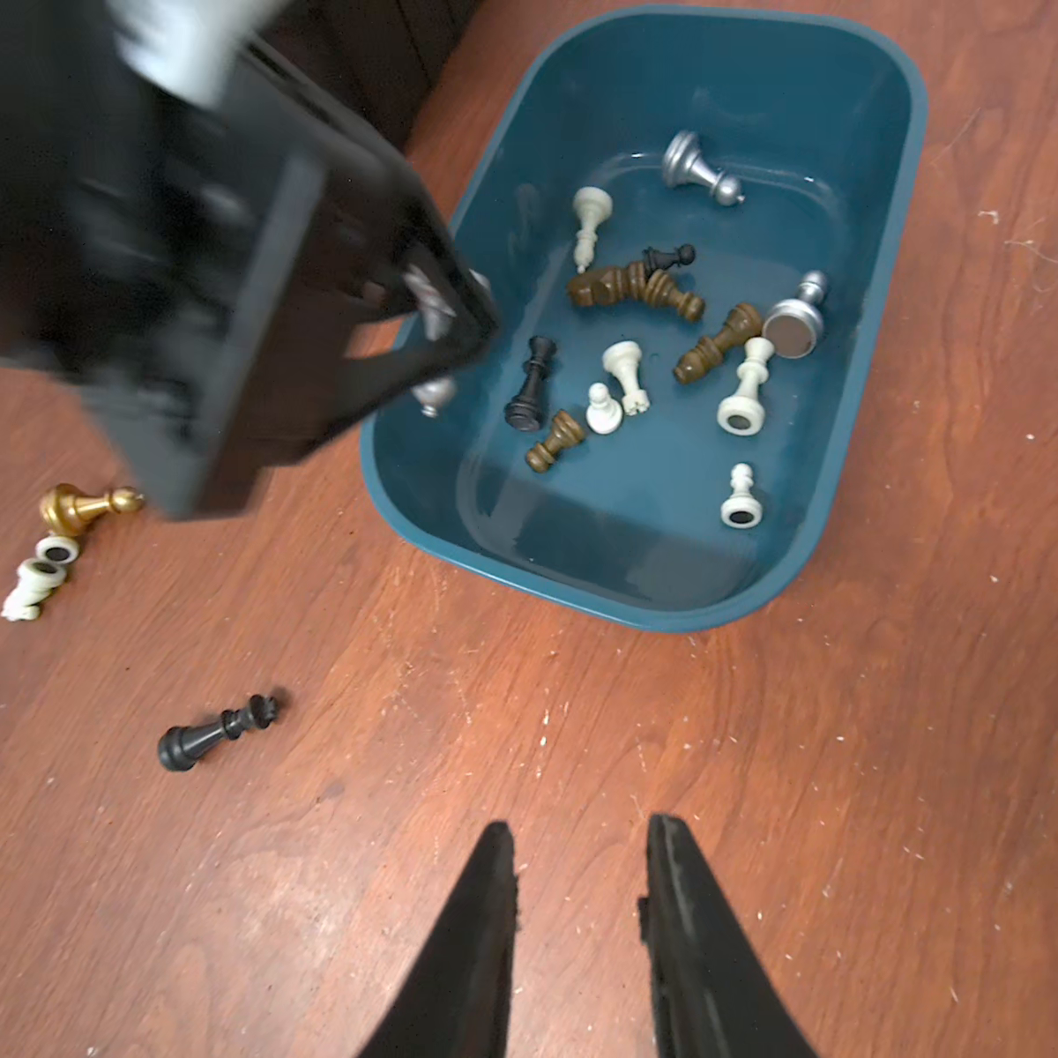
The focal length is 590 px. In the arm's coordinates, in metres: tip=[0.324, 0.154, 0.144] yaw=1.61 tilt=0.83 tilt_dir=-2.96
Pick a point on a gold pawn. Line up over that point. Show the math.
Gold pawn: at (85, 508)
Spot straight below the gripper: (651, 803)
Offset right in the image: about -0.275 m
Offset up in the image: about 0.121 m
Image right, in the arm's axes = (cos(yaw), sin(yaw)) = (cos(1.61), sin(1.61)) = (-0.039, 0.999)
Image up, in the arm's axes = (-sin(yaw), cos(yaw)) = (-0.999, -0.039)
Move = offset right * image right + offset up * image up = -0.275 * (-0.039, 0.999) + 0.121 * (-0.999, -0.039) = (-0.110, -0.279) m
Target = tip + move = (0.324, 0.154) + (-0.110, -0.279) = (0.214, -0.125) m
Length of the move = sqrt((-0.110)^2 + (-0.279)^2) = 0.300 m
Already lined up (within 0.02 m)? 0.300 >= 0.02, so no
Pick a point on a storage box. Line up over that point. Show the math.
Storage box: at (596, 604)
Spot straight below the gripper: (651, 803)
Offset right in the image: about -0.011 m
Offset up in the image: about 0.055 m
Image right, in the arm's axes = (cos(yaw), sin(yaw)) = (cos(1.61), sin(1.61)) = (-0.039, 0.999)
Image up, in the arm's axes = (-sin(yaw), cos(yaw)) = (-0.999, -0.039)
Move = offset right * image right + offset up * image up = -0.011 * (-0.039, 0.999) + 0.055 * (-0.999, -0.039) = (-0.055, -0.013) m
Target = tip + move = (0.324, 0.154) + (-0.055, -0.013) = (0.269, 0.141) m
Length of the move = sqrt((-0.055)^2 + (-0.013)^2) = 0.057 m
Already lined up (within 0.02 m)? 0.057 >= 0.02, so no
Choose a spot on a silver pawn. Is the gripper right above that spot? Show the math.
Silver pawn: at (699, 170)
Spot straight below the gripper: (651, 803)
Offset right in the image: about 0.032 m
Offset up in the image: about 0.266 m
Image right, in the arm's axes = (cos(yaw), sin(yaw)) = (cos(1.61), sin(1.61)) = (-0.039, 0.999)
Image up, in the arm's axes = (-sin(yaw), cos(yaw)) = (-0.999, -0.039)
Move = offset right * image right + offset up * image up = 0.032 * (-0.039, 0.999) + 0.266 * (-0.999, -0.039) = (-0.267, 0.022) m
Target = tip + move = (0.324, 0.154) + (-0.267, 0.022) = (0.057, 0.176) m
Length of the move = sqrt((-0.267)^2 + 0.022^2) = 0.268 m
Lined up (within 0.02 m)? 0.268 >= 0.02, so no
